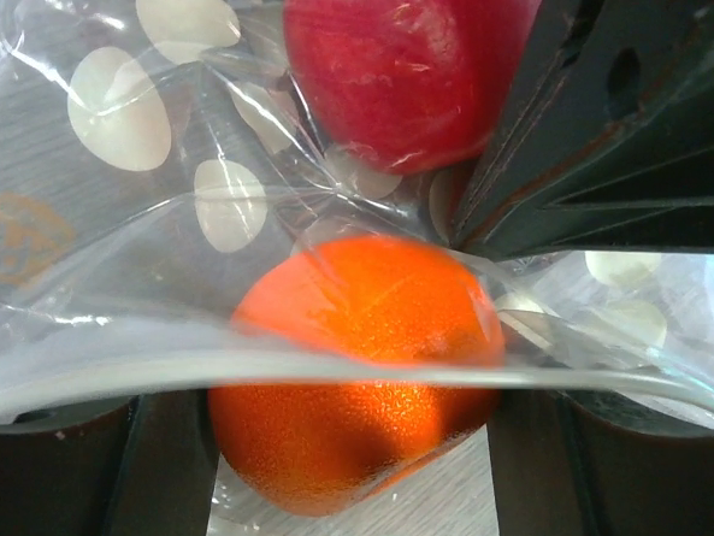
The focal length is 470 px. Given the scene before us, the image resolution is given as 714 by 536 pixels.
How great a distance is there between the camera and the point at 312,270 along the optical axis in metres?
0.105

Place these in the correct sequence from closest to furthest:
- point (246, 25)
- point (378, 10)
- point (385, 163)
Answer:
point (378, 10), point (385, 163), point (246, 25)

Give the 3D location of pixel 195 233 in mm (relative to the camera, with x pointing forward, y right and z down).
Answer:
(153, -52, -11)

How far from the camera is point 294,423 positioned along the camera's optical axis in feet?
0.311

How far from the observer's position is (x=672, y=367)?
0.217 m

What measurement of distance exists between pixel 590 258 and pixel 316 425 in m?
0.162

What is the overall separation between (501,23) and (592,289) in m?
0.131

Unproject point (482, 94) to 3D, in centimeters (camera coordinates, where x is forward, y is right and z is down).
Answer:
(12.5, 3.3, -4.6)

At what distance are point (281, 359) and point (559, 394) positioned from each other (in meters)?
0.055

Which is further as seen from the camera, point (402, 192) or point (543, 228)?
point (402, 192)

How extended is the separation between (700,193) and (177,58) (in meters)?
0.152

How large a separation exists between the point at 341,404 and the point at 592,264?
0.521 feet

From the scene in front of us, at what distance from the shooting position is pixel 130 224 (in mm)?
146

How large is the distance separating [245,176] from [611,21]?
0.120m

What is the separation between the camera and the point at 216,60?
16.1 centimetres

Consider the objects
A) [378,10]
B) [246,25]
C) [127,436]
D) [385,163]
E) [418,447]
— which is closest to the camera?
[127,436]

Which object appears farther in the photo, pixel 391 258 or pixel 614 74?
pixel 391 258

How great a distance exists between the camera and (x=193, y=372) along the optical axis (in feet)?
0.320

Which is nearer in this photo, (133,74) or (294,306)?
(294,306)

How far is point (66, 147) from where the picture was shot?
142 millimetres

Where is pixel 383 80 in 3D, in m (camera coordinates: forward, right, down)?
(0.126, 0.007, -0.050)

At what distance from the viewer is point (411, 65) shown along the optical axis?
12.3cm

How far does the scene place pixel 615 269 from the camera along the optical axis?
0.212 meters
